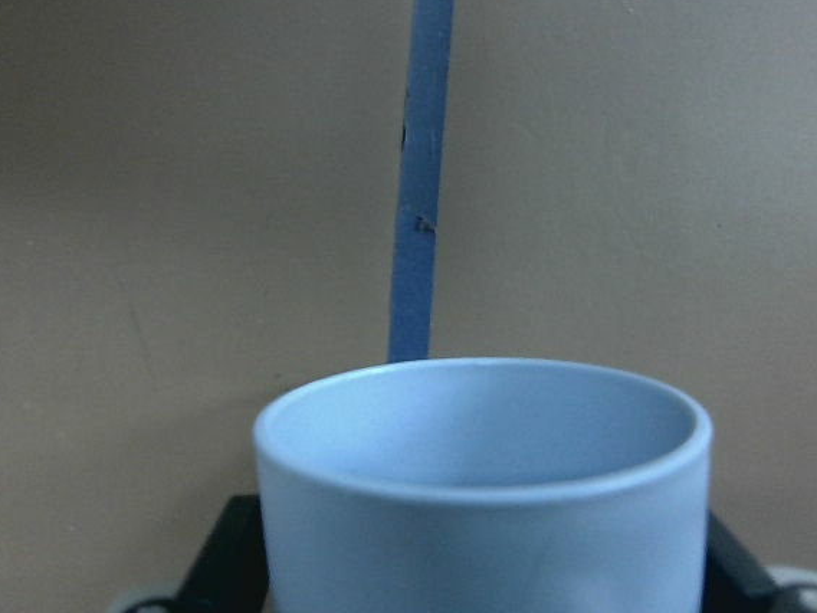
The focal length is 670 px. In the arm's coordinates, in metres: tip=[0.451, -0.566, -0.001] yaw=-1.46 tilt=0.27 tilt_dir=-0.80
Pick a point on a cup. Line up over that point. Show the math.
Cup: at (524, 525)
Where the gripper would land: (451, 504)
Offset right in the image ≈ -0.005 m (measured in the arm's xy plane; from this camera angle, the point appears right of the landing spot)
Offset up in the image ≈ 0.016 m (measured in the arm's xy plane; from this camera angle, the point appears below the landing spot)
Image right, in the arm's axes = (cos(yaw), sin(yaw)) = (cos(-1.46), sin(-1.46)) = (0.111, -0.994)
Image up, in the arm's axes = (-sin(yaw), cos(yaw)) = (0.994, 0.111)
Move = offset right × image right + offset up × image up = -0.005 × (0.111, -0.994) + 0.016 × (0.994, 0.111) = (0.015, 0.007) m
Target = tip + move = (0.451, -0.566) + (0.015, 0.007) = (0.466, -0.559) m
Distance to move = √(0.015² + 0.007²) = 0.017 m
Lined up before moving (within 0.02 m)? 0.017 < 0.02, so yes
